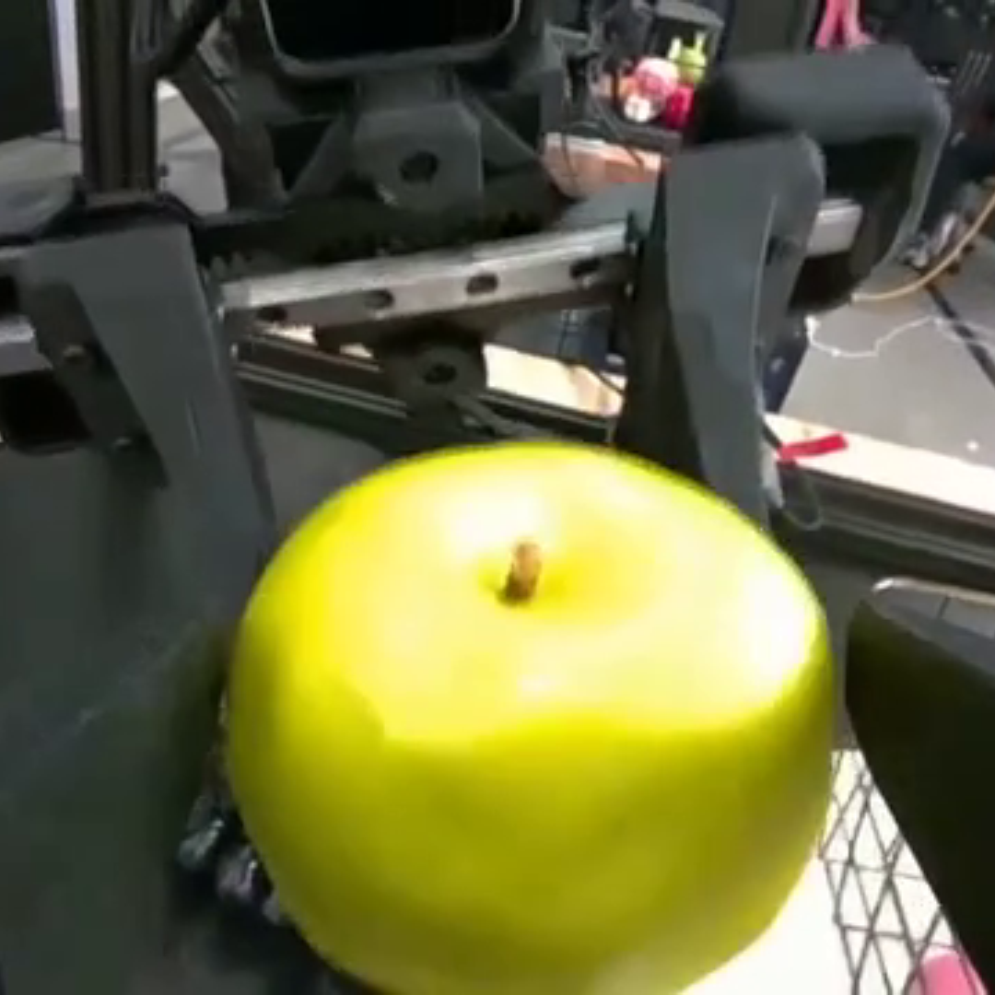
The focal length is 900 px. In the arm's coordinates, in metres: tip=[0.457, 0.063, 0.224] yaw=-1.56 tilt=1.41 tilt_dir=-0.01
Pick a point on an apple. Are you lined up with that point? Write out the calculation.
Apple: at (529, 733)
Going straight down, the gripper lands at: (553, 647)
Gap right in the image ≈ -0.005 m
Gap up in the image ≈ -0.024 m
Image right, in the arm's axes = (cos(yaw), sin(yaw)) = (cos(-1.56), sin(-1.56)) = (0.011, -1.000)
Image up, in the arm's axes = (-sin(yaw), cos(yaw)) = (1.000, 0.011)
Move = gap right * image right + gap up * image up = -0.005 * (0.011, -1.000) + (-0.024) * (1.000, 0.011) = (-0.024, 0.005) m
New position = tip + move = (0.457, 0.063) + (-0.024, 0.005) = (0.433, 0.068) m
Length of the move = sqrt((-0.024)^2 + 0.005^2) = 0.025 m
Lined up (within 0.02 m)? 0.025 >= 0.02, so no
